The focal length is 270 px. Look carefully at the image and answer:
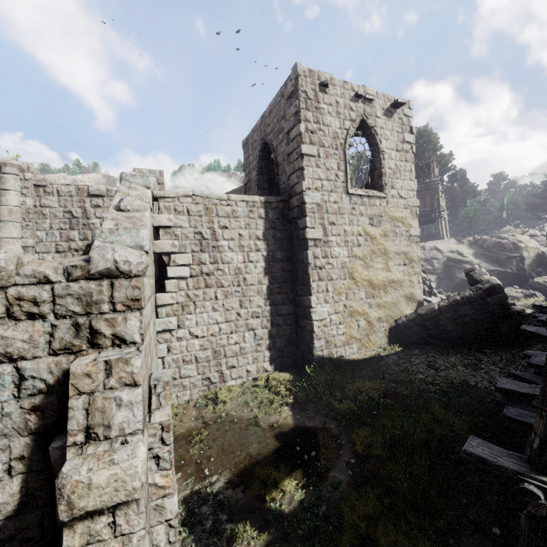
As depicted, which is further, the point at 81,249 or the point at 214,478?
the point at 81,249

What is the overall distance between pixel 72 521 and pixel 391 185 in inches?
512

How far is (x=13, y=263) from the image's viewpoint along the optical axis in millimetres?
3398

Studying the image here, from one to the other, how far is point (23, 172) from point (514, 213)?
59941mm

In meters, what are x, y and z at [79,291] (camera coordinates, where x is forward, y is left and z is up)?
(3.66, 2.60, -0.23)

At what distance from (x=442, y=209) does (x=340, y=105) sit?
23.8m

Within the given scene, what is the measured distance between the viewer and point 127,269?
3.82 metres

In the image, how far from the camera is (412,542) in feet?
14.3

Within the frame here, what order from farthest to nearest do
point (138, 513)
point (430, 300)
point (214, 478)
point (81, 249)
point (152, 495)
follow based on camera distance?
point (430, 300)
point (81, 249)
point (214, 478)
point (152, 495)
point (138, 513)

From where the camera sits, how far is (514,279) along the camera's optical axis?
2262cm

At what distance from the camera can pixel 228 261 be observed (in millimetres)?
9797

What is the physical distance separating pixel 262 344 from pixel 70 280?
7453mm

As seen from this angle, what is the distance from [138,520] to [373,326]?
9687 millimetres

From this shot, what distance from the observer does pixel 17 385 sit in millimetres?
3420

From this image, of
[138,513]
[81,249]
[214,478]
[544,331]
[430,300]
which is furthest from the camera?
[430,300]

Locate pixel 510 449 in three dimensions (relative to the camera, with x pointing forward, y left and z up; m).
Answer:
(5.99, -5.19, -3.85)

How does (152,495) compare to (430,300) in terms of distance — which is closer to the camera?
(152,495)

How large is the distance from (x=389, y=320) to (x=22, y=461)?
11.2 metres

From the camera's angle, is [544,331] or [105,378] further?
[544,331]

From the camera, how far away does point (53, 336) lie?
11.7 ft

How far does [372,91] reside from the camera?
1139 cm

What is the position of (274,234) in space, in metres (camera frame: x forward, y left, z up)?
(10.63, -0.05, 1.51)

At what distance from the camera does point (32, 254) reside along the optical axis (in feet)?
36.1
